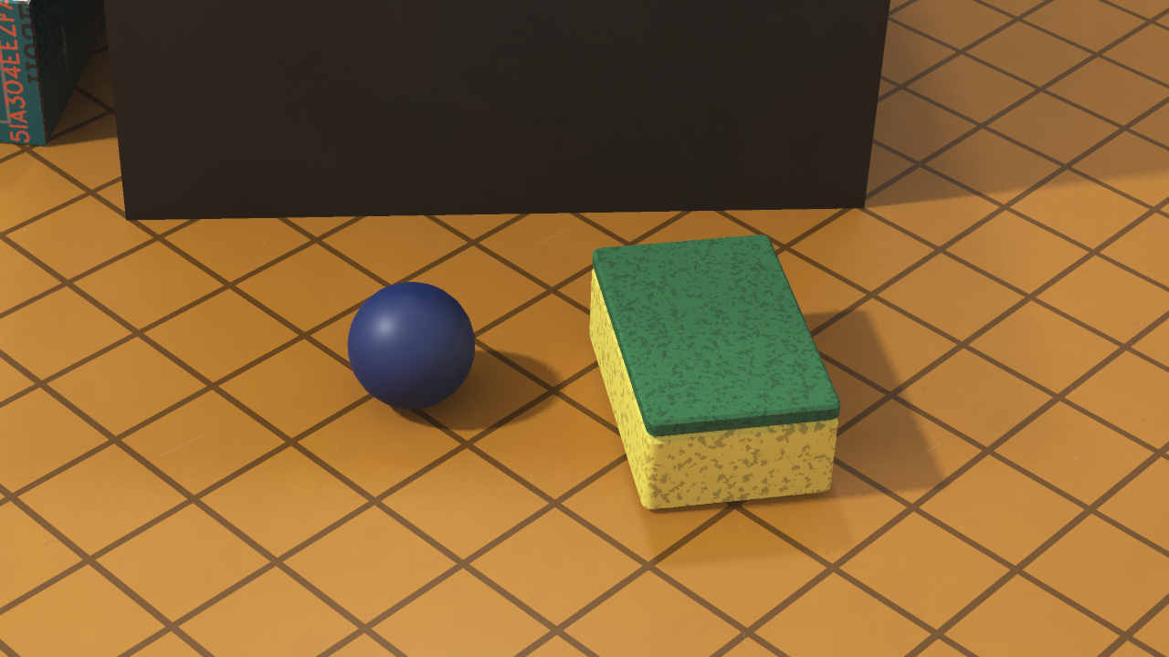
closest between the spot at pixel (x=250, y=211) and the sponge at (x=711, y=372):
sponge at (x=711, y=372)
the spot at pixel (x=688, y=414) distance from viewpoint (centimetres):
69.3
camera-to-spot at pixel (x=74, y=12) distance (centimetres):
88.2
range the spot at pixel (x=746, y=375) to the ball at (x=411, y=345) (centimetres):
10.2
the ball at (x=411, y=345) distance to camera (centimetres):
72.1
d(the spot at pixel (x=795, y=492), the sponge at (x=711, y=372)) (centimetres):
4.5
